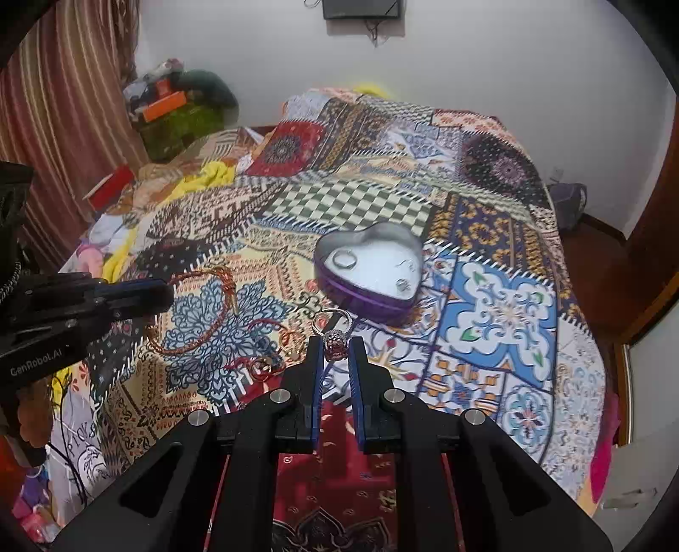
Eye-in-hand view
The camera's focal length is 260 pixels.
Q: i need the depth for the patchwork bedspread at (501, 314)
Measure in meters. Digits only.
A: 0.210
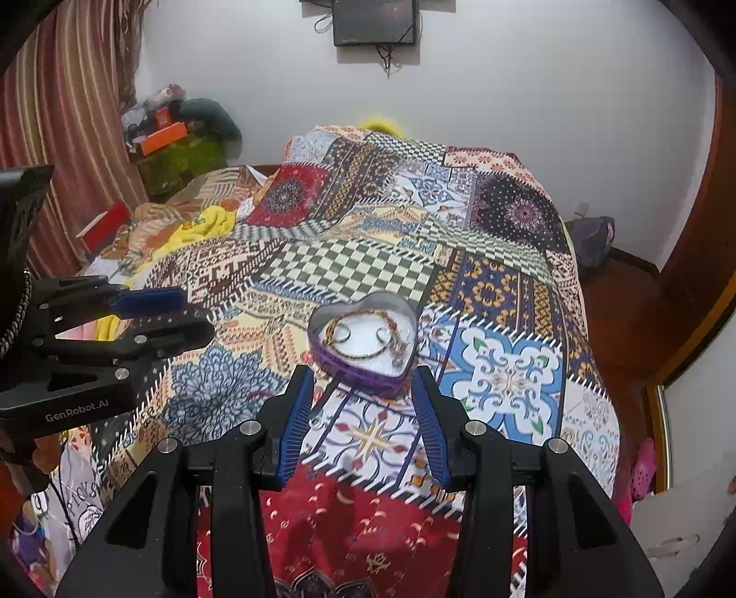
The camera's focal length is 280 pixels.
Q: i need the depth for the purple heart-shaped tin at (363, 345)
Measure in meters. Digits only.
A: 0.248
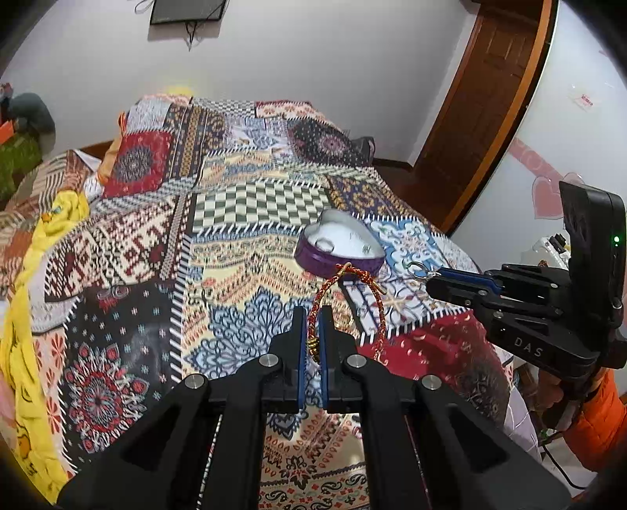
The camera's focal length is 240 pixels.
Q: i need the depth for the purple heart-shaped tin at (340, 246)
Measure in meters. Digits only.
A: 0.277
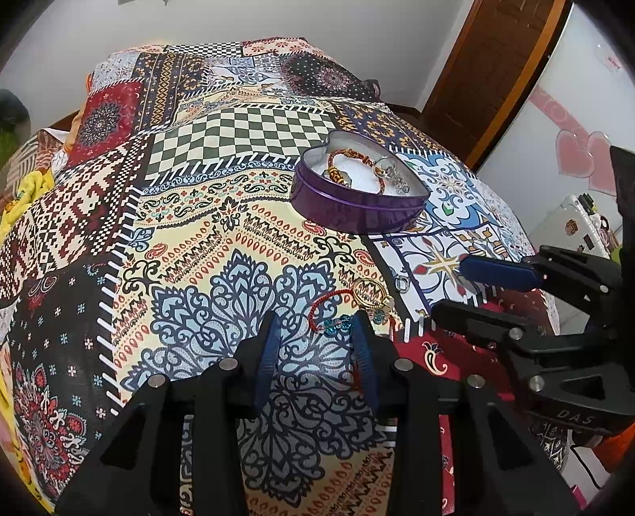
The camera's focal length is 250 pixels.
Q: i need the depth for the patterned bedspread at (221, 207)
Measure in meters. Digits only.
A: 0.159
